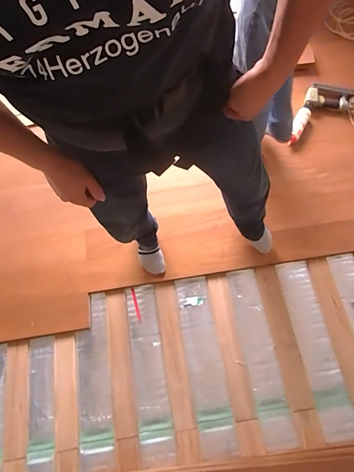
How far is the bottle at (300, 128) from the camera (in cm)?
153.4
